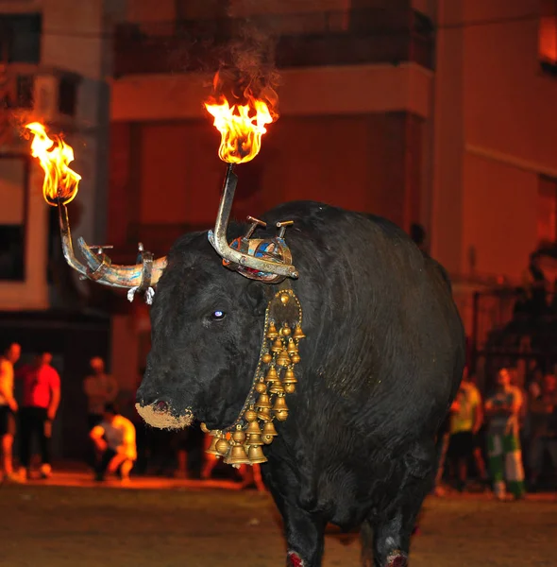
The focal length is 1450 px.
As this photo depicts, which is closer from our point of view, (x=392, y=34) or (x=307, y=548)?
(x=307, y=548)

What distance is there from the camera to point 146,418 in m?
6.75

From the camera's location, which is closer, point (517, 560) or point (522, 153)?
point (517, 560)

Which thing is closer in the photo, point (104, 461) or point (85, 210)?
point (104, 461)

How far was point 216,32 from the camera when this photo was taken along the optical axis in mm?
24016

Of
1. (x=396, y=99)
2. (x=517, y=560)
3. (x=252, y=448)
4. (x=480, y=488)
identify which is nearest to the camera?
(x=252, y=448)

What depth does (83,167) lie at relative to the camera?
1073 inches

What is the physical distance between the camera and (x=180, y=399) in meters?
6.82

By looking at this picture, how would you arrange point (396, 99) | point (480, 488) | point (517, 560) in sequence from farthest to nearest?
point (396, 99), point (480, 488), point (517, 560)

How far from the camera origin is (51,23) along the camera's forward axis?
2712 centimetres

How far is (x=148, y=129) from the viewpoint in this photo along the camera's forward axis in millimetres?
26266

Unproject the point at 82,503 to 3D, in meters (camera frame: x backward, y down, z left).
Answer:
(-15.89, 2.41, 2.15)

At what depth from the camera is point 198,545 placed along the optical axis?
12.0m

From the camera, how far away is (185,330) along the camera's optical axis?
699cm

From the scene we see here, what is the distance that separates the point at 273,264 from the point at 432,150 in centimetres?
1825

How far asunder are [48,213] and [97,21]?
369cm

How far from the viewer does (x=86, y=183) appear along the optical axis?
2727cm

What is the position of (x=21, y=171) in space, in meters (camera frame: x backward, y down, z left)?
(-26.58, -2.06, 4.73)

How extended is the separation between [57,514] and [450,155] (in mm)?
12630

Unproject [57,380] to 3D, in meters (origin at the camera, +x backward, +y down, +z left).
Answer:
(-19.61, 1.31, 3.00)

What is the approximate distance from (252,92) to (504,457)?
1086 cm

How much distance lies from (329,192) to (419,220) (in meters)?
1.63

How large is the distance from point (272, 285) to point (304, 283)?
21cm
